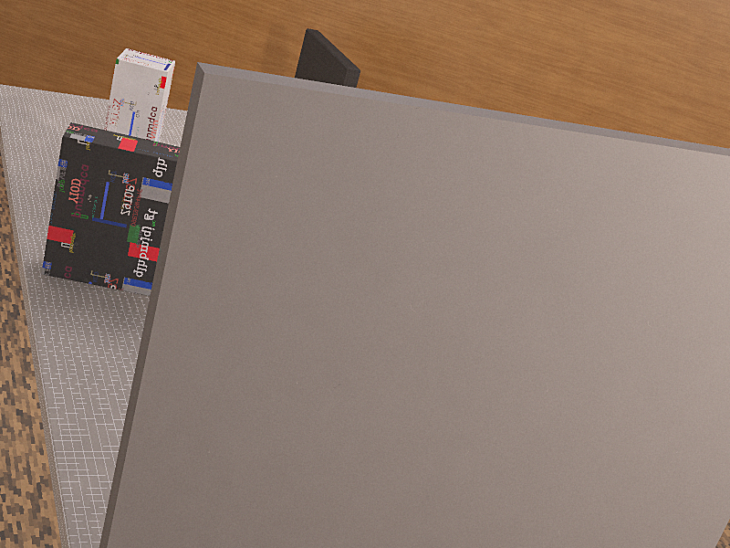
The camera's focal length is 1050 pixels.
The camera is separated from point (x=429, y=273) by 0.72 m.
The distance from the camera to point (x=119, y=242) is 1.32 m.
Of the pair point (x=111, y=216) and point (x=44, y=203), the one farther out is point (x=44, y=203).
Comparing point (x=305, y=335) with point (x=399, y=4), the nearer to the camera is point (x=305, y=335).
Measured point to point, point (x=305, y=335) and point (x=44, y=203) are 0.94 m apart.
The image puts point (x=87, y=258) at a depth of 1.33 m.
